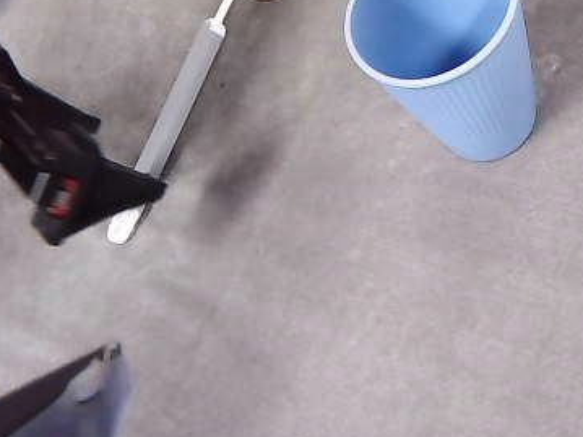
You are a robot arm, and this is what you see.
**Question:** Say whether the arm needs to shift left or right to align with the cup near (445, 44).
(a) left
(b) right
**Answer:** (b) right

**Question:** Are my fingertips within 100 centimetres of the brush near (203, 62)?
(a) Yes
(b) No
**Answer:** (a) Yes

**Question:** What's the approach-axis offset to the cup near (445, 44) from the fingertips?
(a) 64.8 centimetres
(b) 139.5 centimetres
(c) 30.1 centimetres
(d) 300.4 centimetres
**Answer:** (c) 30.1 centimetres

